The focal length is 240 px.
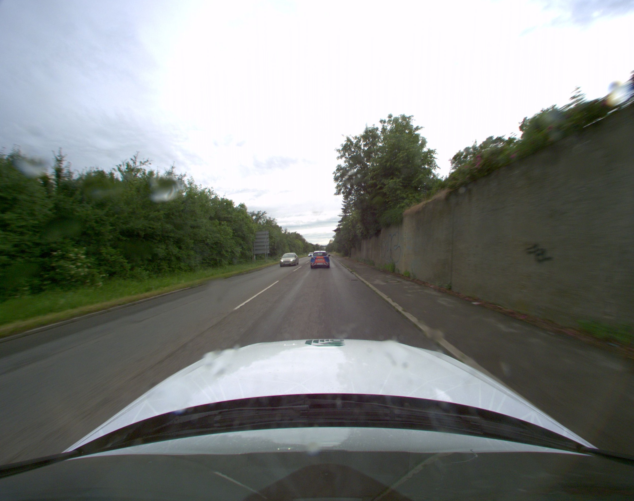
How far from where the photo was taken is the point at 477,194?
6.53 metres

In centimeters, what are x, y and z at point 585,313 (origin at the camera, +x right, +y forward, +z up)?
(409, 367, -98)

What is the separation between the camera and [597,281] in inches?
139

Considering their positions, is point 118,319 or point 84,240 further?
point 84,240

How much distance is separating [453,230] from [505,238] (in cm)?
228

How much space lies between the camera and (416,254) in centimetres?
1066

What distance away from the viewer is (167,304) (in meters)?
7.66

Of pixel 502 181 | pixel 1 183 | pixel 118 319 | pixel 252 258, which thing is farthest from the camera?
pixel 252 258

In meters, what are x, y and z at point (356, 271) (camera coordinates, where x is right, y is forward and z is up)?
(2.30, 15.37, -1.47)

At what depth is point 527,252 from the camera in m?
4.80

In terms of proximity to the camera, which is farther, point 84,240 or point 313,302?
point 84,240

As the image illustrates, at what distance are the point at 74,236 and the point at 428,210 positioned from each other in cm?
1753

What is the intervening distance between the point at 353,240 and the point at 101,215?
2465cm

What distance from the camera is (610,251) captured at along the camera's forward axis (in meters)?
3.40

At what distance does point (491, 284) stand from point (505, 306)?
2.02ft

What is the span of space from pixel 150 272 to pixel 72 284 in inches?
195

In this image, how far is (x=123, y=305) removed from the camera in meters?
7.88

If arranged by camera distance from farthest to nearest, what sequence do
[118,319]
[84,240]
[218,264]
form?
[218,264] > [84,240] > [118,319]

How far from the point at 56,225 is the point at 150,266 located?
17.8 feet

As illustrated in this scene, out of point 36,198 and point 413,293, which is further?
point 36,198

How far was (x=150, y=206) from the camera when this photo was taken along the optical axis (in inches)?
639

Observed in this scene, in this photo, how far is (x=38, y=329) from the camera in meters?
5.58

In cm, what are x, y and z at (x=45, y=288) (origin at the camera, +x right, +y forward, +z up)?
(-1143, 981, -161)
